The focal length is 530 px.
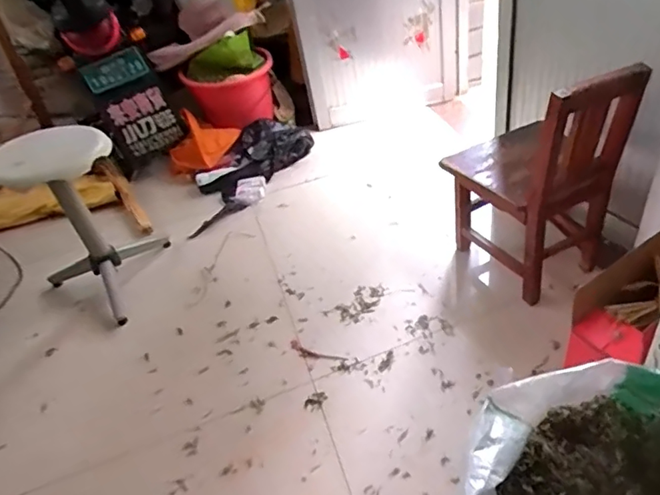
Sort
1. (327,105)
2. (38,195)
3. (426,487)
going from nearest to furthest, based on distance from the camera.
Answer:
(426,487) < (38,195) < (327,105)

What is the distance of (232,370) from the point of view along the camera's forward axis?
52.36 inches

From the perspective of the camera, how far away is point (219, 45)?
1.867 meters

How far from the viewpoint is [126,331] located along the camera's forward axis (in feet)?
4.825

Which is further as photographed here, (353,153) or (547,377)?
(353,153)

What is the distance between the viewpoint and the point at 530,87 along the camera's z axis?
1.443 meters

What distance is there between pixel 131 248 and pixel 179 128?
0.522m

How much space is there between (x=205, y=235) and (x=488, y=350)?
3.179 ft

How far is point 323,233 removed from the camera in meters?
1.633

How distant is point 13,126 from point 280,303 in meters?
1.792

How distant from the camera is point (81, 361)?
143.8cm

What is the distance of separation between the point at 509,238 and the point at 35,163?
5.240 feet

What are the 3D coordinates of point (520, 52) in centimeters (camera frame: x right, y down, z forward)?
(54.2, -55.5, 141.6)

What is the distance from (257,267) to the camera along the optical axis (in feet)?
5.106

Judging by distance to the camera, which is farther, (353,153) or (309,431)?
(353,153)

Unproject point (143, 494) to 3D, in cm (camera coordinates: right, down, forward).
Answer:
(-36.3, 49.4, 113.4)

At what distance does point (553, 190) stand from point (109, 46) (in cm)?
149.3

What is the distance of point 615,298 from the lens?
2.922 feet

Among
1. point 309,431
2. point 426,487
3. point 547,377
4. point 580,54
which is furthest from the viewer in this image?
point 580,54

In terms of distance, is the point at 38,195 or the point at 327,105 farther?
the point at 327,105

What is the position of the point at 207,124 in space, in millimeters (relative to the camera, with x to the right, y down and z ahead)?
(-416, -435, 1928)

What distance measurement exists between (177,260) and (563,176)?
3.783 feet

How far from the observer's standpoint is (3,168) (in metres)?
1.300
